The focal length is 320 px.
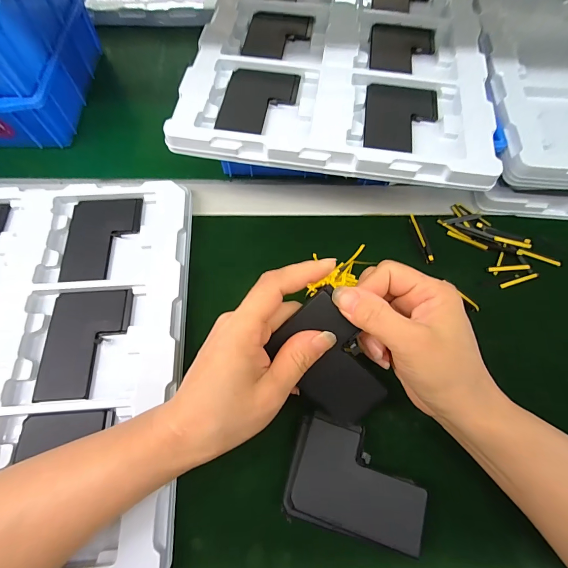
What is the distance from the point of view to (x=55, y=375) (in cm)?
25.7

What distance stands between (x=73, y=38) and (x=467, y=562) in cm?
61.3

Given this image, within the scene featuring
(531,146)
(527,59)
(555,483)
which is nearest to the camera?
(555,483)

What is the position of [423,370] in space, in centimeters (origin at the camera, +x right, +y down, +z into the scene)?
(7.8, 4.9, 18.1)

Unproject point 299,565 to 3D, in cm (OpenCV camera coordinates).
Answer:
(1.0, 18.7, 21.4)

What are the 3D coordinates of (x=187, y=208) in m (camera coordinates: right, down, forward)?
(-0.095, -0.074, 0.320)

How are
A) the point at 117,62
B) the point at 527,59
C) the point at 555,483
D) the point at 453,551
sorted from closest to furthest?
the point at 555,483 < the point at 453,551 < the point at 527,59 < the point at 117,62

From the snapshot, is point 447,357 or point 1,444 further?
point 1,444

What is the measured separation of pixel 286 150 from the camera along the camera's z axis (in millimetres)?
266

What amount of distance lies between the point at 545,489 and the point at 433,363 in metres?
0.096

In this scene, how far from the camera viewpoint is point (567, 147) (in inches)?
11.71

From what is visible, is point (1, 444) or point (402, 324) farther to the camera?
point (1, 444)

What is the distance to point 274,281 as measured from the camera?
7.38 inches

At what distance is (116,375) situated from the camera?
10.06 inches

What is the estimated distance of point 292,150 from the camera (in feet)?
0.869

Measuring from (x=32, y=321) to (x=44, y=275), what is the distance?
43 millimetres

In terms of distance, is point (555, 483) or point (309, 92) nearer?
point (555, 483)

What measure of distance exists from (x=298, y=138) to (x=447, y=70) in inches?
7.02

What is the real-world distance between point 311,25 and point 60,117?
28.6cm

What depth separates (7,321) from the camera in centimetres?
26.7

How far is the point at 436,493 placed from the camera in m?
0.240

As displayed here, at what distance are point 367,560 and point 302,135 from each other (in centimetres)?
32.2

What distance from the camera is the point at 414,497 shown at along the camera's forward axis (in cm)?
22.2
